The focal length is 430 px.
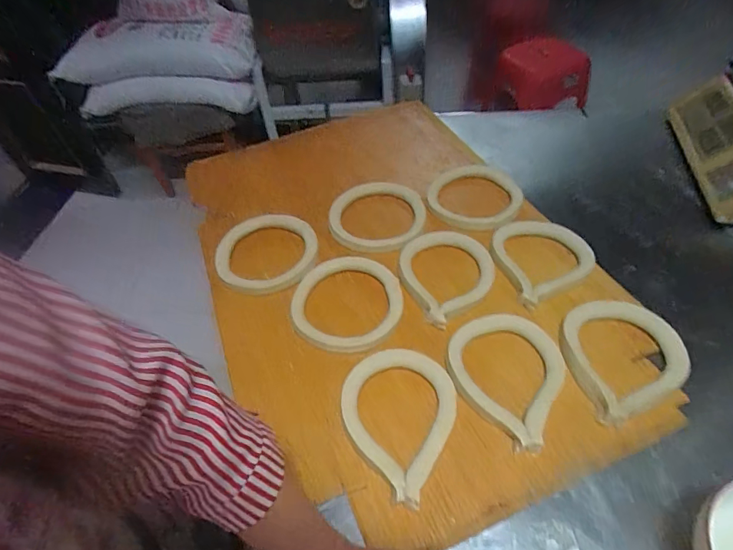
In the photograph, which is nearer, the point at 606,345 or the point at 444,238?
the point at 606,345

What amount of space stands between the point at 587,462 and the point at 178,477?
407 millimetres

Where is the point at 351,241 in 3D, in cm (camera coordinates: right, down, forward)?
(-2.5, -5.4, 69.1)

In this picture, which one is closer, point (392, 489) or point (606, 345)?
point (392, 489)

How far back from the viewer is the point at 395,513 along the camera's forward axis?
0.435m

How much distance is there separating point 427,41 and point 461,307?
1421 millimetres

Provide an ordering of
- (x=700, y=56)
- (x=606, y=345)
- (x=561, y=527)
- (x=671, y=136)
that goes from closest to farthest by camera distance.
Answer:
(x=561, y=527)
(x=606, y=345)
(x=700, y=56)
(x=671, y=136)

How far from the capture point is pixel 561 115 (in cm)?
99.6

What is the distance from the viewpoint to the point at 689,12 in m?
0.810

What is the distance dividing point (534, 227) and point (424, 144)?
12.21 inches

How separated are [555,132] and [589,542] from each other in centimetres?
89.5

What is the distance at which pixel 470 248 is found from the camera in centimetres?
65.5

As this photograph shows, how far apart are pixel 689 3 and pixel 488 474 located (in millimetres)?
928

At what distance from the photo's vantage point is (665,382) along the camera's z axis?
0.503 m

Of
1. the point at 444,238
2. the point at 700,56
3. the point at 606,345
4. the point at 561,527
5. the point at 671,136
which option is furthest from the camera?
the point at 671,136

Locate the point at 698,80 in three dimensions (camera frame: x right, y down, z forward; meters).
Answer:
(0.711, -0.417, 0.917)

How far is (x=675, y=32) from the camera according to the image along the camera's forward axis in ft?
2.781

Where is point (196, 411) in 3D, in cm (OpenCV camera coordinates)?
(-11.5, 9.3, 29.3)

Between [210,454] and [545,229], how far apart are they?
1.911 ft

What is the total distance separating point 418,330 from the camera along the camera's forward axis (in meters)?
0.585

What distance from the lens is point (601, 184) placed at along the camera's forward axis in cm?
110.3

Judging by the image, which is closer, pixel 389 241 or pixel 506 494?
pixel 506 494

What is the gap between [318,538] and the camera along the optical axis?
36.8cm
